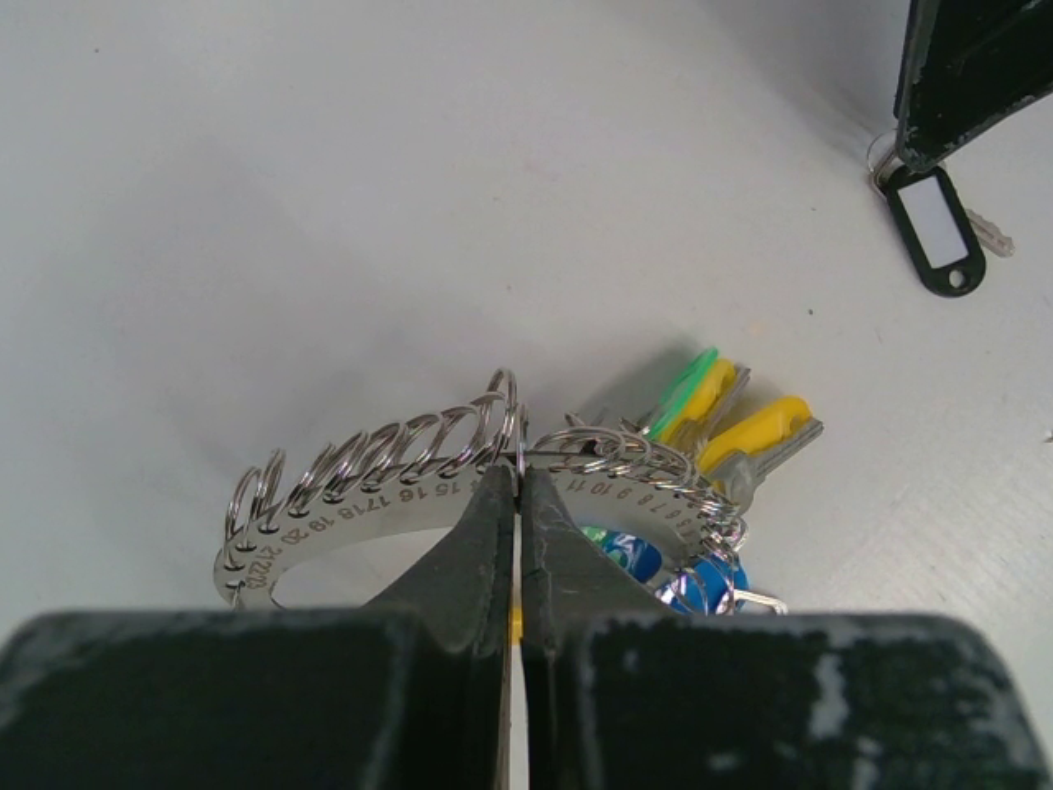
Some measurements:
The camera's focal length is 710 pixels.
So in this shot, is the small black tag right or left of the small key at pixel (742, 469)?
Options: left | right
right
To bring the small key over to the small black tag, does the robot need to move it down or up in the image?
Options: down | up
up
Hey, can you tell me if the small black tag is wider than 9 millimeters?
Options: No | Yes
Yes
